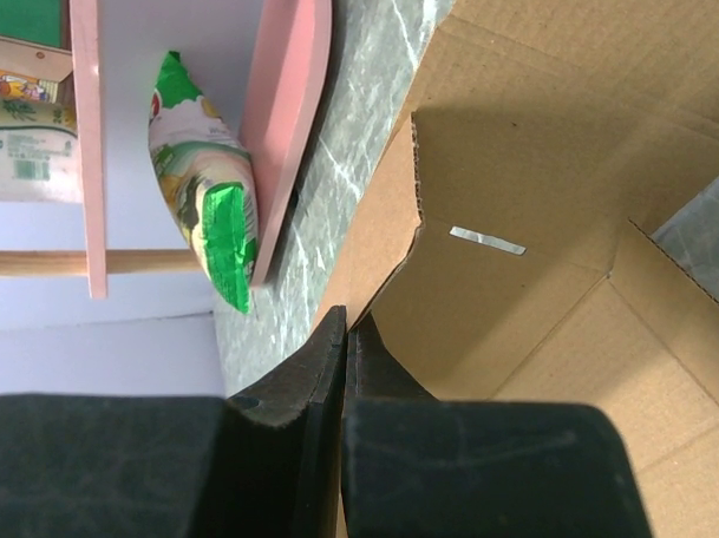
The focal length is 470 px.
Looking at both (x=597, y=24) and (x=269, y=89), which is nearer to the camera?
(x=597, y=24)

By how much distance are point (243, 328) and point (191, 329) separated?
0.918ft

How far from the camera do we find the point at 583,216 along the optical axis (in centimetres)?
16.2

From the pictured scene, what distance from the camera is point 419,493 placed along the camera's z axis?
3.0 cm

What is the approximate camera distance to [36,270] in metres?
0.51

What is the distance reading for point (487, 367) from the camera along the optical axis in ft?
0.72

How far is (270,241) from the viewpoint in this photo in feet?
1.66

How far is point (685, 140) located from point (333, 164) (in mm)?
296

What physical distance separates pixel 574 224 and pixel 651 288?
0.04 m

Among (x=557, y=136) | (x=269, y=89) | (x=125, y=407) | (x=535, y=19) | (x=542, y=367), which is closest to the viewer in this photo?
(x=125, y=407)

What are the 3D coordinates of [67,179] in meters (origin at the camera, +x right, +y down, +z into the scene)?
(-0.275, -0.084, 0.436)

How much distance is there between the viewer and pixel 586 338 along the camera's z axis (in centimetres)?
18.5

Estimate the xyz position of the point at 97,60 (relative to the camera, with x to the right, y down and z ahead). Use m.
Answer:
(-0.183, -0.145, 0.321)

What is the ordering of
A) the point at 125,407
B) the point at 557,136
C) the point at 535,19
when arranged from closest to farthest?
the point at 125,407 → the point at 535,19 → the point at 557,136

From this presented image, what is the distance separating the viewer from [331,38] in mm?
404

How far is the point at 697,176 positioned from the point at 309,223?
347 millimetres

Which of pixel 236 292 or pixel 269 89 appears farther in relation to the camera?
pixel 236 292

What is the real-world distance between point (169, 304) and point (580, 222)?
0.89 m

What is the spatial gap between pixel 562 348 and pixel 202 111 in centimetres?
48.1

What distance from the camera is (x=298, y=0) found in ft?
1.29

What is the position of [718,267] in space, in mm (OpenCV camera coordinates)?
(114, -1, 144)

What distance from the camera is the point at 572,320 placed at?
0.19 meters

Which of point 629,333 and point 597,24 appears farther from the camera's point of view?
point 629,333
